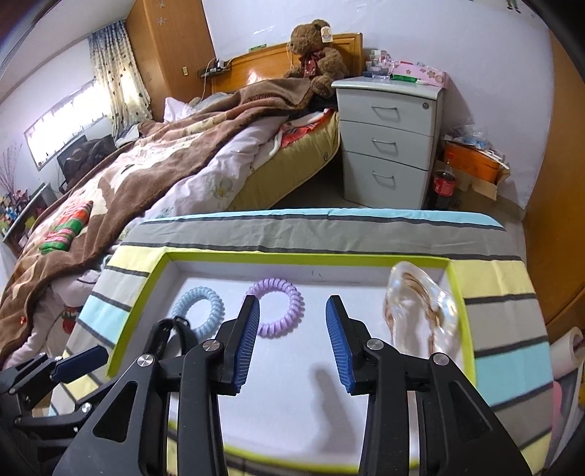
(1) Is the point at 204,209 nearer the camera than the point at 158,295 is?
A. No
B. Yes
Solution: A. No
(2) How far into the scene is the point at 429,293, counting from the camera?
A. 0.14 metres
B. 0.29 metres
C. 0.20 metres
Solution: A. 0.14 metres
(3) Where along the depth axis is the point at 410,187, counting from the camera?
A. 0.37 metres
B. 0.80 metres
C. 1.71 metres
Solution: B. 0.80 metres
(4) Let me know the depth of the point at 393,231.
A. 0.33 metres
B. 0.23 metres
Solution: B. 0.23 metres
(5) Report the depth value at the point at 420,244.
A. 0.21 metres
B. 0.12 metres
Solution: A. 0.21 metres
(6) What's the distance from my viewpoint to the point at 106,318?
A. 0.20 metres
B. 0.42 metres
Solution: A. 0.20 metres
